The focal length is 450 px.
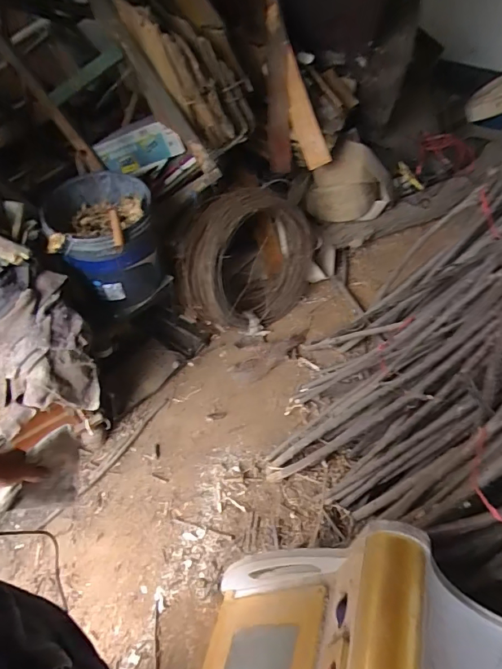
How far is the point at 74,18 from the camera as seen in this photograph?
1915 mm

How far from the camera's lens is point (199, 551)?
1.431 m

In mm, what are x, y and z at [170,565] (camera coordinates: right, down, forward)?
(-254, 730, 1409)

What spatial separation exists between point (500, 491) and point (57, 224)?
154.0cm

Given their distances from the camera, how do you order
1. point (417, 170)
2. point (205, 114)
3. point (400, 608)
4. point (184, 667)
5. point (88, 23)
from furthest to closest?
point (417, 170)
point (88, 23)
point (205, 114)
point (184, 667)
point (400, 608)

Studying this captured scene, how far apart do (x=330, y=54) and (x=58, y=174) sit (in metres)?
1.576

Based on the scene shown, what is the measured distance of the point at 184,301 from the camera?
2.024 m

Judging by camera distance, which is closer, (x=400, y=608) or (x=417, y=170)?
(x=400, y=608)

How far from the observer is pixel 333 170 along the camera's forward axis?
7.324ft

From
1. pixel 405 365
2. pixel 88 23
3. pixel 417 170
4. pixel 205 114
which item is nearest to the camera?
pixel 405 365

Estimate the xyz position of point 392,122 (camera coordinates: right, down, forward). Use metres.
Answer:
(0.807, -1.205, 2.537)

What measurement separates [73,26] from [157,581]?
230.2 centimetres

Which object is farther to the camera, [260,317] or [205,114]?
[260,317]

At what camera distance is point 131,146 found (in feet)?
6.305

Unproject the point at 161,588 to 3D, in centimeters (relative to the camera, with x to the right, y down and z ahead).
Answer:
(-27.4, 77.5, 136.0)

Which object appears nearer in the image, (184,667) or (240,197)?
(184,667)

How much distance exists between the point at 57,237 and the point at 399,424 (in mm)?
1154

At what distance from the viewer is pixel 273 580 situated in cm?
104.2

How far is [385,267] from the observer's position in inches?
106.71

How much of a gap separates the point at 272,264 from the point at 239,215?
0.447 m

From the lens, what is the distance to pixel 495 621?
84.5cm

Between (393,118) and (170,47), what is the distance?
5.105ft

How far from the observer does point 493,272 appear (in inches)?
47.96
